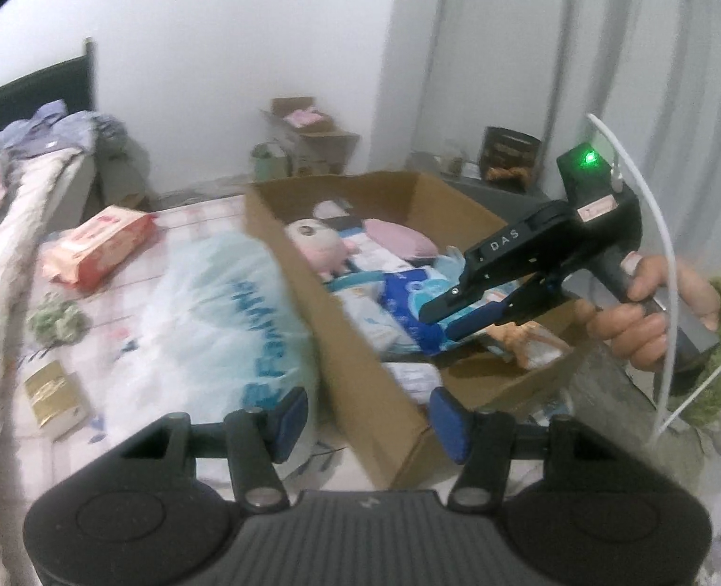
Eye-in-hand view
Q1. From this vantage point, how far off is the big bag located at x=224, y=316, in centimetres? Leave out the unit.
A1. 24.8

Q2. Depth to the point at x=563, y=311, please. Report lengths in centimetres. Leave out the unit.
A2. 37.3

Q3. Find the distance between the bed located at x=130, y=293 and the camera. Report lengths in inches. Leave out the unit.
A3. 16.1

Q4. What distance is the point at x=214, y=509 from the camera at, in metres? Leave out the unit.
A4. 0.051

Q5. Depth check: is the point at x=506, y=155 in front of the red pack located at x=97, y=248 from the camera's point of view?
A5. no

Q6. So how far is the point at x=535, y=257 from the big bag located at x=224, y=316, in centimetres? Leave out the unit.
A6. 23.1

